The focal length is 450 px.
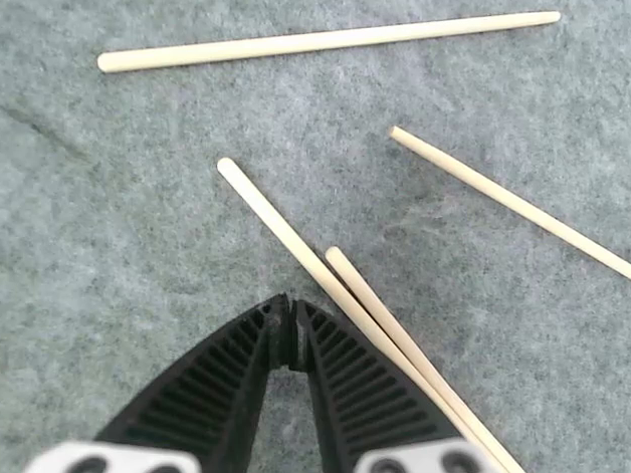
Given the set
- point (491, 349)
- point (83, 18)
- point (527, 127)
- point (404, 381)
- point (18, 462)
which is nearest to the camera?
point (404, 381)

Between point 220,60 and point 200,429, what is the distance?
0.399 ft

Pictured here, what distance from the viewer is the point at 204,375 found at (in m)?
0.095

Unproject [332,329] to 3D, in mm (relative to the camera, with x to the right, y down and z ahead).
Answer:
(4, 24, 117)

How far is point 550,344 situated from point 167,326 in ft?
0.483

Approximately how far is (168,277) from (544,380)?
148mm

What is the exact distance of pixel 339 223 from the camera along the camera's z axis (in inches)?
6.37

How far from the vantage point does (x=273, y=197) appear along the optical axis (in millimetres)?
156

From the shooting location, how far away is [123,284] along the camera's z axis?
0.136 m

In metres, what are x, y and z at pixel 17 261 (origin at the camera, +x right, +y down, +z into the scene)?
(-0.083, 0.007, 0.128)

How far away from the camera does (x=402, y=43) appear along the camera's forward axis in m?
0.182

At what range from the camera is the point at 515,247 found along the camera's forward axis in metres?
0.184

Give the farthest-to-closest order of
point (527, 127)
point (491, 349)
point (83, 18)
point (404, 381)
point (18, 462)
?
point (527, 127) → point (491, 349) → point (83, 18) → point (18, 462) → point (404, 381)

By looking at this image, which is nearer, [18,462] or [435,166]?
[18,462]

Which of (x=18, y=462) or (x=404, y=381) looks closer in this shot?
(x=404, y=381)

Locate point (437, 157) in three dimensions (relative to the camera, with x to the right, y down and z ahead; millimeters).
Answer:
(47, -31, 175)

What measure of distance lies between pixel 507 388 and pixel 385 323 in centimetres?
5.9

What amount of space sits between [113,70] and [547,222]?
0.171 meters

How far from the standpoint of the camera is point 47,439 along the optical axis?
124 mm

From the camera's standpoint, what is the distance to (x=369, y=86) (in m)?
0.175

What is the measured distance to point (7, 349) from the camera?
12.4cm

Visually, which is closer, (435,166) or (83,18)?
(83,18)

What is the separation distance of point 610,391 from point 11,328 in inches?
8.67
